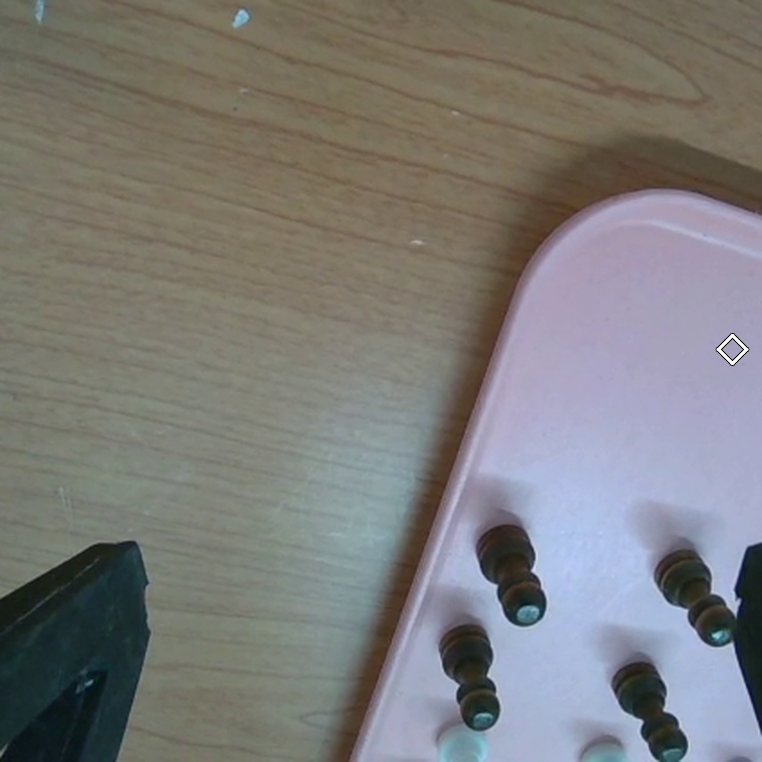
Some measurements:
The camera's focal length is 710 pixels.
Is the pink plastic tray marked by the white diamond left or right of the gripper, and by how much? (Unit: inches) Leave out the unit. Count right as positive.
3.1

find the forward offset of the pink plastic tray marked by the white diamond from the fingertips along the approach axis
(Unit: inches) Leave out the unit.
3.9

